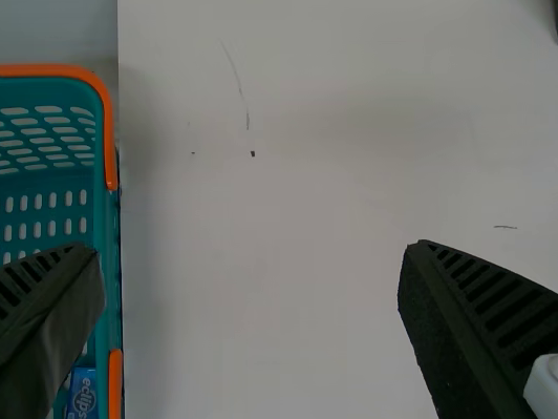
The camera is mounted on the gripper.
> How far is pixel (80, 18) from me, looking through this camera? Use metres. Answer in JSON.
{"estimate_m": 0.504}
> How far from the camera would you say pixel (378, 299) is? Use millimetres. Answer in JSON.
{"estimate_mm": 370}
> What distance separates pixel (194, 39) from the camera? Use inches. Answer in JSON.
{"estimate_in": 17.2}
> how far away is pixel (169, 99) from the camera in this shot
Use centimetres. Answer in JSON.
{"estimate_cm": 41.6}
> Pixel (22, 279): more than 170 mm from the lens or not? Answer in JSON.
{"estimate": false}
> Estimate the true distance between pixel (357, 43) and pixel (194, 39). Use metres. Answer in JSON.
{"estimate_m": 0.175}
